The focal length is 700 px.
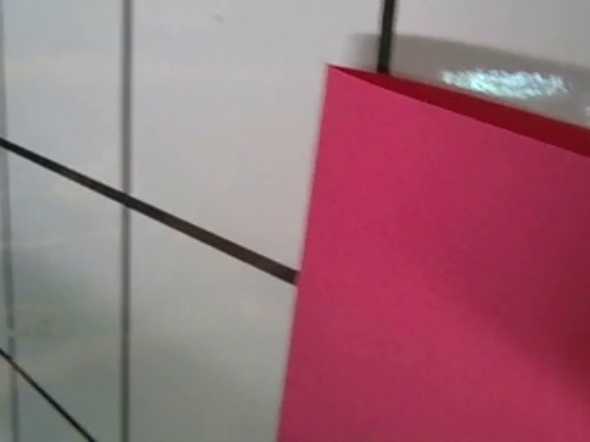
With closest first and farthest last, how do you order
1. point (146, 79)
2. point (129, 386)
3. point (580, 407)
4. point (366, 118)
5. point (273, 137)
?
point (580, 407) < point (366, 118) < point (273, 137) < point (146, 79) < point (129, 386)

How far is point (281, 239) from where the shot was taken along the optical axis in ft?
0.55

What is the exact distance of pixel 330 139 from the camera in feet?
0.43

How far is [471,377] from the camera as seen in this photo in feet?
0.39

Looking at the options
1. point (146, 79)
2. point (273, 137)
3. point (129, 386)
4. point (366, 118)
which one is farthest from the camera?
point (129, 386)

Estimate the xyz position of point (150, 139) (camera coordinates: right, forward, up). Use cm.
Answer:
(-4.2, 20.6, 2.4)

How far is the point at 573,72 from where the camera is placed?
0.356ft

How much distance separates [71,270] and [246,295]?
0.10m

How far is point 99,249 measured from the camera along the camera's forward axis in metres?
0.24

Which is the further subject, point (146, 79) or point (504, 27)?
point (146, 79)

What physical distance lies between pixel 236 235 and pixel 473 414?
8.3 cm

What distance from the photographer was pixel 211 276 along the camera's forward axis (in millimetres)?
192

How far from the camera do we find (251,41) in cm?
16.6

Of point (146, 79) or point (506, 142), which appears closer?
point (506, 142)

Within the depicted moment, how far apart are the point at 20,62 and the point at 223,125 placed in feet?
0.42

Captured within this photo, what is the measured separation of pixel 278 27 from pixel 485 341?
0.281 ft

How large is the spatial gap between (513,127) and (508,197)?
1.1 cm

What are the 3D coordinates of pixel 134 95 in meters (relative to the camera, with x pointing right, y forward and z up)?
(-0.047, 0.209, 0.037)

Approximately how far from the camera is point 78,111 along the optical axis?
9.36 inches

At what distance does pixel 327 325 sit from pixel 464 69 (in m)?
0.06

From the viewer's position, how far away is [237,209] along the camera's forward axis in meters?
0.18

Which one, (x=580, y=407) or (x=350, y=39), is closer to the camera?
(x=580, y=407)

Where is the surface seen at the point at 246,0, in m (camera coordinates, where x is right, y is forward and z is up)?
(-0.011, 0.166, 0.052)
